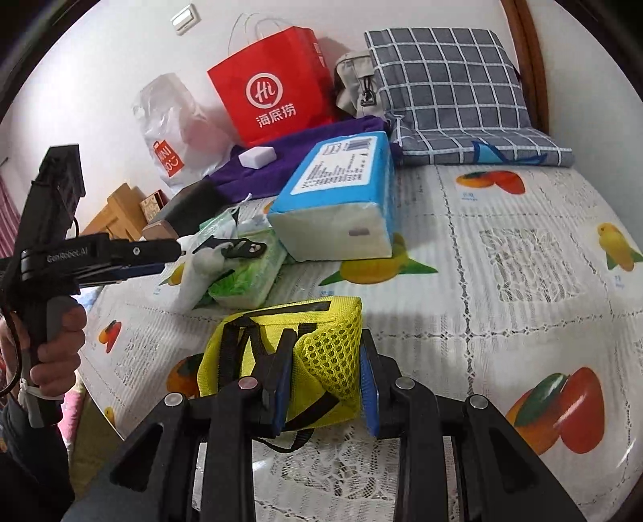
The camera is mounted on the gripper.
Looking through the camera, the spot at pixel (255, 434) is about 6.4 cm away.
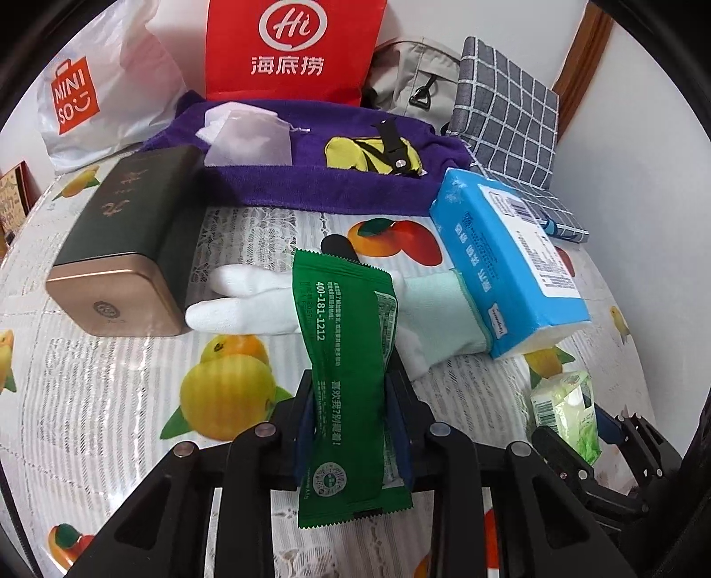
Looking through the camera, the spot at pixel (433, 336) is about 17.9 cm away.
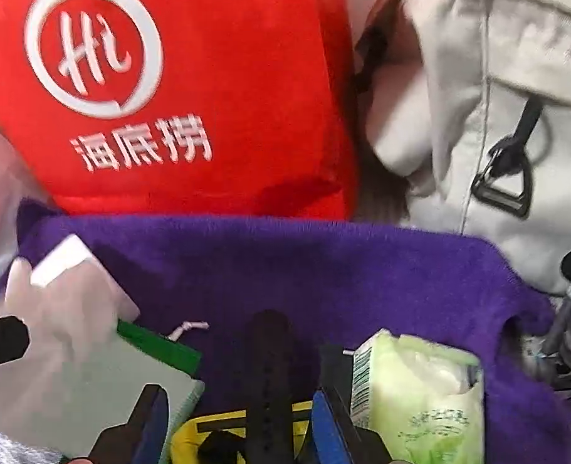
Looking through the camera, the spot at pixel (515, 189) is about 17.3 cm away.
